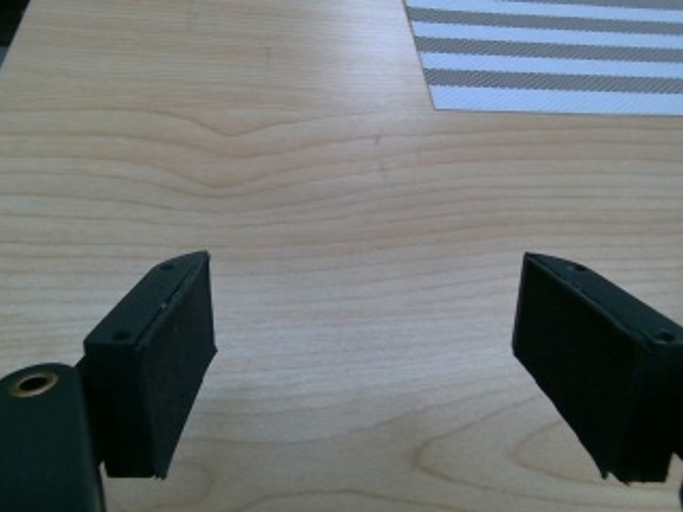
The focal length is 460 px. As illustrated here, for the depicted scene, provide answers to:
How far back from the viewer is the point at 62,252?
14.1 cm

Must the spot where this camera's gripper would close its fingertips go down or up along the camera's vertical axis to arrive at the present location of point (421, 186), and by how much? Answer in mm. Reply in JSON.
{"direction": "up", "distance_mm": 33}

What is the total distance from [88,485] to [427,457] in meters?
0.098

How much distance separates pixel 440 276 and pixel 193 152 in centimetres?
9.9

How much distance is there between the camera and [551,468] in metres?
0.129

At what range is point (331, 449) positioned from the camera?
0.406 ft

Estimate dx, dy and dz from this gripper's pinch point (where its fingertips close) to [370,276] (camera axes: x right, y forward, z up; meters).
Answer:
(0.004, 0.037, 0.001)

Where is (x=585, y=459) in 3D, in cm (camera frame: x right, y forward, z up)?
(6.8, 13.1, -5.7)

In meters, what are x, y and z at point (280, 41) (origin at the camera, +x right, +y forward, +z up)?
(-0.027, 0.205, 0.095)

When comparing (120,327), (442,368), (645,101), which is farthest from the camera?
(645,101)

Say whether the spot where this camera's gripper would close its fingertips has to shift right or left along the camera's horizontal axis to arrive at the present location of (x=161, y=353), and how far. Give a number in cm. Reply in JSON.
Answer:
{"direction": "left", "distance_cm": 3.4}

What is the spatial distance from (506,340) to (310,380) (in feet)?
0.206

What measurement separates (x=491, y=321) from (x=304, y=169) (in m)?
0.084

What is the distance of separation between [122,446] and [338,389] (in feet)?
0.236

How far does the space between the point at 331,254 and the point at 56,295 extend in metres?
0.085

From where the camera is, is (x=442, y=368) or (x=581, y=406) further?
(x=442, y=368)

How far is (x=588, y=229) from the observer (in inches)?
6.81

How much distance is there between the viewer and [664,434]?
0.071 m

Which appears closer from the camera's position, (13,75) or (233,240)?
(233,240)

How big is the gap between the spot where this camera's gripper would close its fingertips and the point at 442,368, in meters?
0.044

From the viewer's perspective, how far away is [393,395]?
5.23 inches

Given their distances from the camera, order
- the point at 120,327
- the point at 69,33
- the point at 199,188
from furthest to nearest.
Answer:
the point at 69,33
the point at 199,188
the point at 120,327

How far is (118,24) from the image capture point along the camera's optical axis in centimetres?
19.8

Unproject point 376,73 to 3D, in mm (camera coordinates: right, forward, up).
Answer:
(15, 202, 79)

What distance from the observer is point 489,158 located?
185mm

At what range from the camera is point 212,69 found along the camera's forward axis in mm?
191

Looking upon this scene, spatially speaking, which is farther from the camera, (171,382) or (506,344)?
(506,344)
